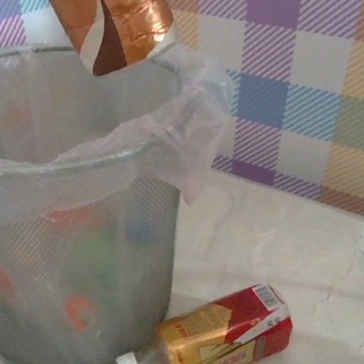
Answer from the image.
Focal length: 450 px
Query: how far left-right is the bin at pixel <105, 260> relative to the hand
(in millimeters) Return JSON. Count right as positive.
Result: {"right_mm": -75}
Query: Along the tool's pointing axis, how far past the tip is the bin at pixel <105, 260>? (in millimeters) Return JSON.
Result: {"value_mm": 234}
